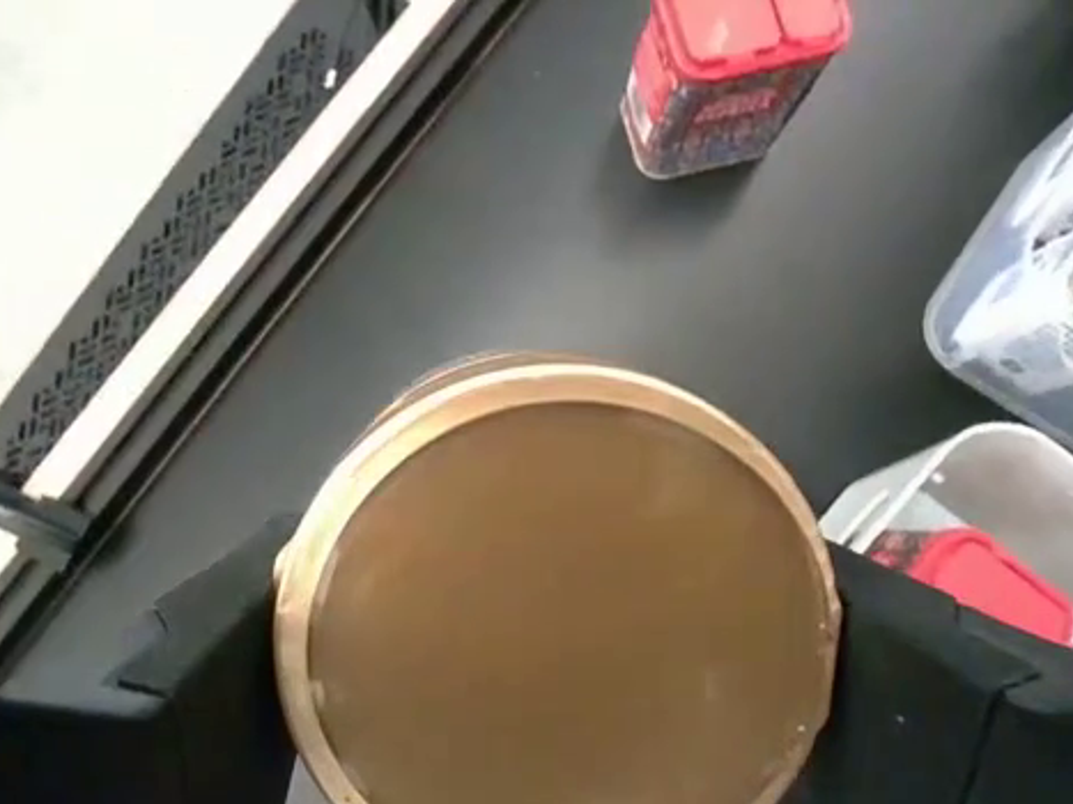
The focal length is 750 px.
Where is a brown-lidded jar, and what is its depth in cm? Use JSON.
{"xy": [557, 589], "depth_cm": 7.8}
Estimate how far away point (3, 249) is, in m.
1.302
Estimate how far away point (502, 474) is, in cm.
7.8
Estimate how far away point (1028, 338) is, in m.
0.274
